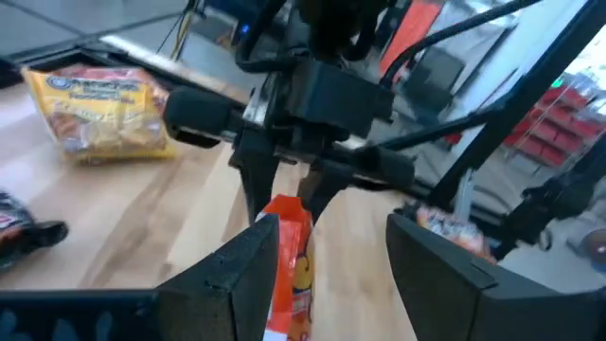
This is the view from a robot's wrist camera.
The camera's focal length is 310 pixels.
how do i move the hand so it points straight at the yellow packet located at [95, 109], left/right and up/down
Give it in cm. Roughly is fine. Write numbers in words.
Answer: left: twenty-five centimetres, then up: one centimetre
how far ahead of the gripper tips is the yellow packet located at [95, 109] along its axis
Give it in cm. Roughly is fine. Write numbers in words.
Answer: twenty-five centimetres
Report the orange noodle packet located at [289, 270]'s offset above or below the gripper's aim line in the gripper frame. Give it in cm. Roughly is fine. Write numbers in words.
Answer: down: four centimetres
how far sideways is the orange noodle packet located at [289, 270] from the tool tip
Give it in cm. Roughly is fine. Write numbers in words.
Answer: left: two centimetres
Along the viewing direction, how far away is the orange noodle packet located at [289, 270]? Give it in cm. Roughly is fine. Write numbers in words.
Answer: fifteen centimetres
